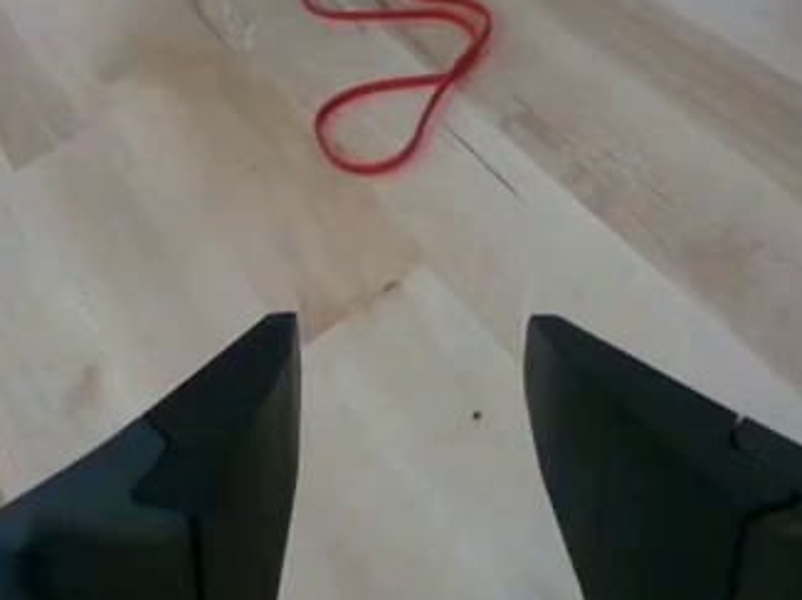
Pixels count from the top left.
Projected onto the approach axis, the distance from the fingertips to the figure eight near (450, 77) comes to 16.5 centimeters.
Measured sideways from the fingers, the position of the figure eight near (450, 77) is 2.5 centimeters to the right.
